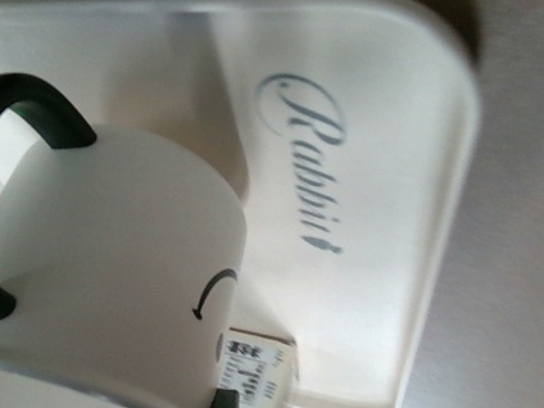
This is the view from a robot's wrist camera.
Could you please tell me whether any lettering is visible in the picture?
Yes, some lettering is visible.
How far off is pixel 302,121 from the tray @ 359,89, in centimeters? Format: JSON
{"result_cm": 2.2}
The cup @ 104,257 — depth, in centimeters? Format: JSON
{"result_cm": 12.7}
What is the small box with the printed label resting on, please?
On the white tray
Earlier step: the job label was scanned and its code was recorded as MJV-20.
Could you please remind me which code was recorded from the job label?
MJV-20
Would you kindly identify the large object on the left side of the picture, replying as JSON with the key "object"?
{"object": "white mug"}
